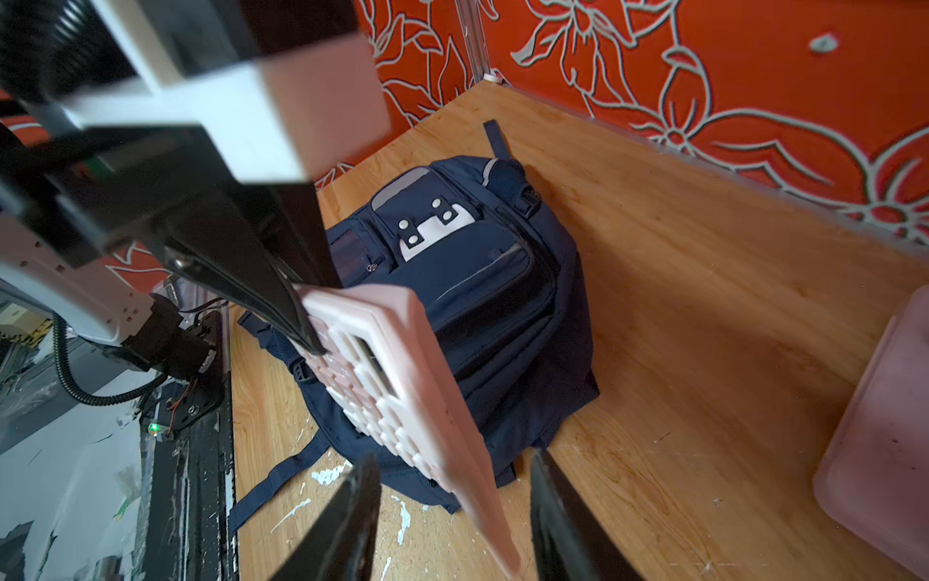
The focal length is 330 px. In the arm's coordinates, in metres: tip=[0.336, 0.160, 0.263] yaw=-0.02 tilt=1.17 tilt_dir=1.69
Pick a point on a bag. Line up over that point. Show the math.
Bag: pixel (477, 282)
Spot straight below the gripper: (491, 496)
Offset right in the picture ≈ -0.019 m
Offset up in the picture ≈ 0.188 m
Picture right, in the arm's axes = (cos(yaw), sin(yaw)) = (cos(-0.02), sin(-0.02)) = (1.000, -0.020)
Picture up, in the arm's axes = (-sin(yaw), cos(yaw)) = (0.020, 1.000)
Move = offset right · picture right + offset up · picture up = -0.019 · (1.000, -0.020) + 0.188 · (0.020, 1.000) = (-0.015, 0.188) m
New position = tip + move = (0.336, 0.160) + (-0.015, 0.188) = (0.321, 0.348) m
Distance to move = √((-0.015)² + 0.188²) = 0.189 m
Lined up before the move (within 0.02 m)? 0.189 ≥ 0.02, so no
